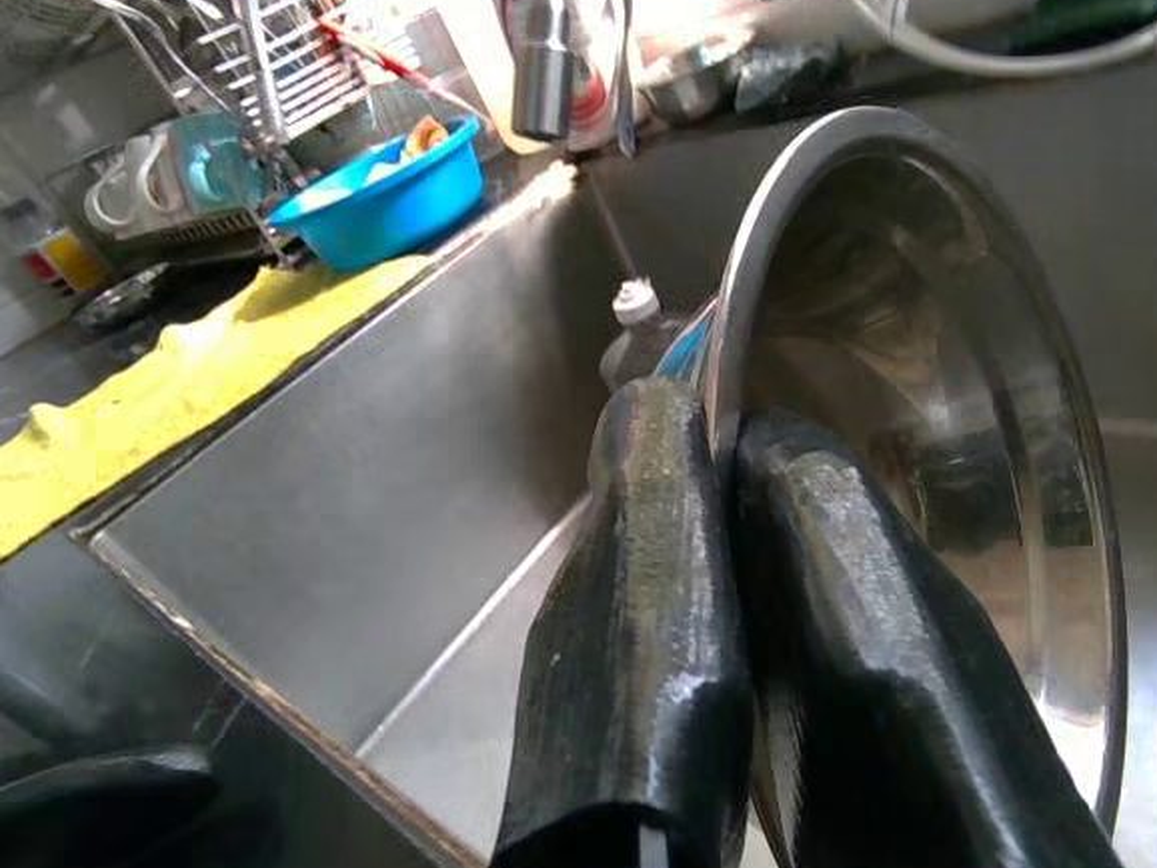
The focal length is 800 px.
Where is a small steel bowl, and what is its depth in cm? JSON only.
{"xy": [687, 85], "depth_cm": 51.7}
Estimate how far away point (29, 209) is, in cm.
97.7
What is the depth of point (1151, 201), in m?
0.39
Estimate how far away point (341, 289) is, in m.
0.55
